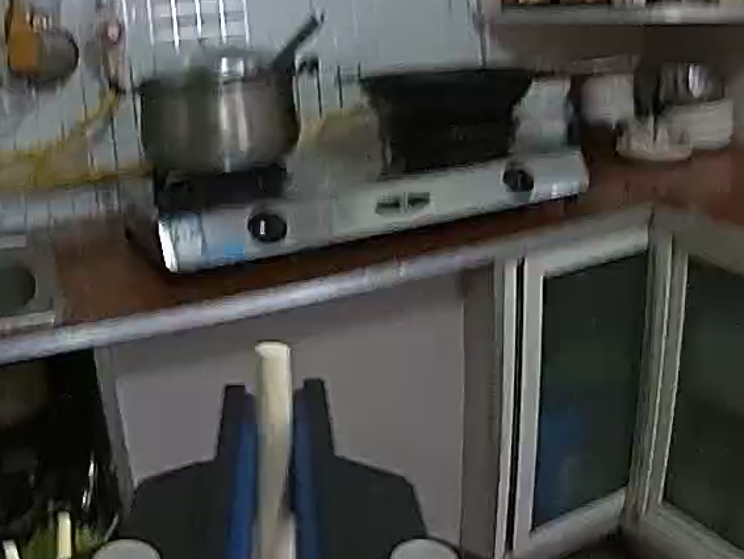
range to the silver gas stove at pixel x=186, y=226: 1.067 metres.
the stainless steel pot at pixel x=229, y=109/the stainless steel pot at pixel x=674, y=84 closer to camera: The stainless steel pot at pixel x=229, y=109.
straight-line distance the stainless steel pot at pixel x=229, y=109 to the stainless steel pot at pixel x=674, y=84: 1.088 metres.
